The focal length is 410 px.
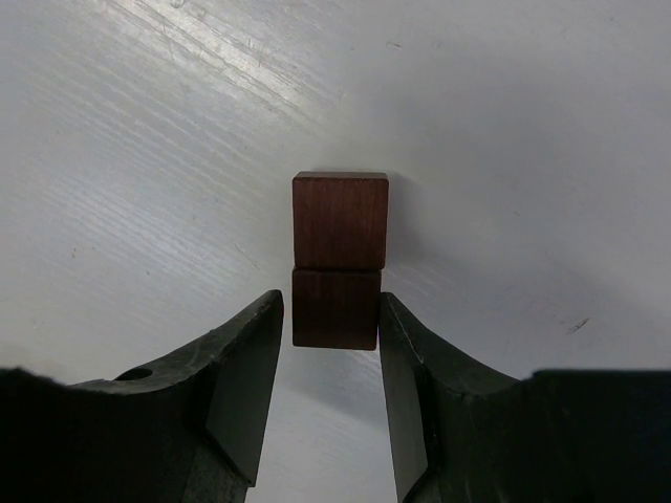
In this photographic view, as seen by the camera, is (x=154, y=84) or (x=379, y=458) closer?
(x=154, y=84)

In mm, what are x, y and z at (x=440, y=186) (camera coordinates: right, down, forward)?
(36, -24, 155)

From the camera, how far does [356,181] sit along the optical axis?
0.427 feet

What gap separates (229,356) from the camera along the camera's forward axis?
0.281ft

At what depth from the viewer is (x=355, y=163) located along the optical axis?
15.3cm

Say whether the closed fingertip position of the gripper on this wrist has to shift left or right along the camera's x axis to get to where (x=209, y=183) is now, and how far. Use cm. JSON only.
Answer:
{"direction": "left", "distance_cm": 4.6}

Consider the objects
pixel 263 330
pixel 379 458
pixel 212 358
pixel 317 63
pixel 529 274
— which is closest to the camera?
pixel 212 358

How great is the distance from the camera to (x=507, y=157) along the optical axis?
151 millimetres

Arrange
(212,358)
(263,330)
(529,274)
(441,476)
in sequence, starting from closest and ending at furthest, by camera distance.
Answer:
(441,476), (212,358), (263,330), (529,274)

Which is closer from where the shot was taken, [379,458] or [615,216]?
[615,216]

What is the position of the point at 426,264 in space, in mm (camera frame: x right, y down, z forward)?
(33, 6, 165)

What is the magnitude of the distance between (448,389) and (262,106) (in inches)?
4.73

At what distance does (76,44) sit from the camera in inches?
5.60

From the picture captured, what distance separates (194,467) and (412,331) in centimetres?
5.7

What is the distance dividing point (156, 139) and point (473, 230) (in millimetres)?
125

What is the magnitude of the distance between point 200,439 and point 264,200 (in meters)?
0.10

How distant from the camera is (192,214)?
0.16m

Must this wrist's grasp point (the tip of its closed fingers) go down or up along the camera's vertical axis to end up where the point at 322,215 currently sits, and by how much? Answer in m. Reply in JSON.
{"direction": "up", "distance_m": 0.030}

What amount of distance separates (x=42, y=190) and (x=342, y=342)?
0.13 metres

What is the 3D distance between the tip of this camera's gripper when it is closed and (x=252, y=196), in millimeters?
50

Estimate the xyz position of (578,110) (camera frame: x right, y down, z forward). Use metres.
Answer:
(0.083, -0.049, 0.145)

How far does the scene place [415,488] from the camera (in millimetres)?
76

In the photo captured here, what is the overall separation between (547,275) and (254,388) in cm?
12.4

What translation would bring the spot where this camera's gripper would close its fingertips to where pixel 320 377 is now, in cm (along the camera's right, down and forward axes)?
(-0.5, 3.9, 3.5)

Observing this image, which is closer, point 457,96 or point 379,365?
point 457,96

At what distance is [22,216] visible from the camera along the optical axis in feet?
0.54

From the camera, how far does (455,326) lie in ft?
0.57
